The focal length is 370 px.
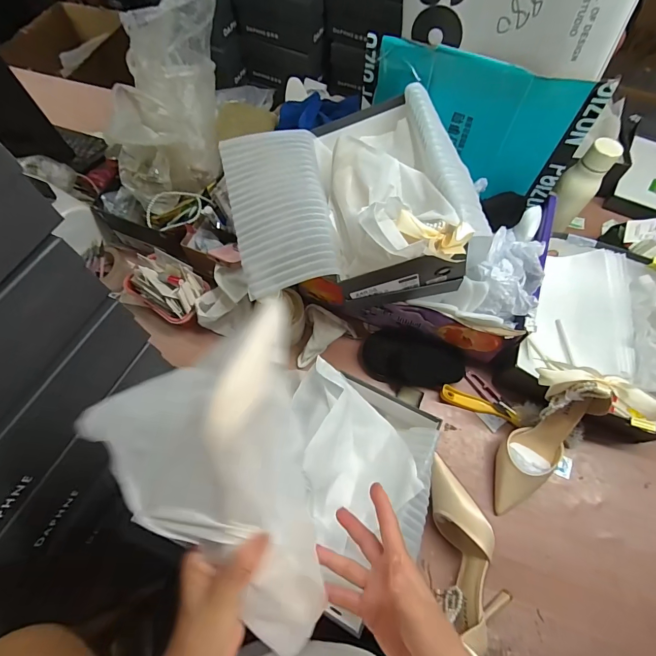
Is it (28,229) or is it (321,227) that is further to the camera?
(321,227)

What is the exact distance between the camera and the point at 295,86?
0.83m

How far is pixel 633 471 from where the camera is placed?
1.963 feet

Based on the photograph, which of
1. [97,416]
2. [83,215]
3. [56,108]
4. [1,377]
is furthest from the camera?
[56,108]

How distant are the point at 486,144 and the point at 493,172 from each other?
1.94 inches

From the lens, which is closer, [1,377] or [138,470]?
[138,470]

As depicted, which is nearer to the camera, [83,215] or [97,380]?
[97,380]

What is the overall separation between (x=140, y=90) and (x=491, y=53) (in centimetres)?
58.1

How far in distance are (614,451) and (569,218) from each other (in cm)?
41.8

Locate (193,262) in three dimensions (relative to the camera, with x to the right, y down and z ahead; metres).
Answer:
(-0.261, -0.126, 0.715)

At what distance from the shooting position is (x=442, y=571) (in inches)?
21.66

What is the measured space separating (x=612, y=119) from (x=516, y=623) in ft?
3.29

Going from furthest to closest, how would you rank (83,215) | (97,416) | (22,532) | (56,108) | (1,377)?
(56,108), (83,215), (22,532), (1,377), (97,416)

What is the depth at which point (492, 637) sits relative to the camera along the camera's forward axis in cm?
50.9

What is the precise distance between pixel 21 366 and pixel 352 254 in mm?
420

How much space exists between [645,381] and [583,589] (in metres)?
0.34

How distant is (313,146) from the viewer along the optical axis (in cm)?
60.2

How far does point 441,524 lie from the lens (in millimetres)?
560

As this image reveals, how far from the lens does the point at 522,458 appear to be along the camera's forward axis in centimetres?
58.2

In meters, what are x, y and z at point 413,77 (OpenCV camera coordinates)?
(0.135, -0.396, 0.584)

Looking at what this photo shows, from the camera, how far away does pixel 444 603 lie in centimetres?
52.1

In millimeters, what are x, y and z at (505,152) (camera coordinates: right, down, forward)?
(293, -290, 609)

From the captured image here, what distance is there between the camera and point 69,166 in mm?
883
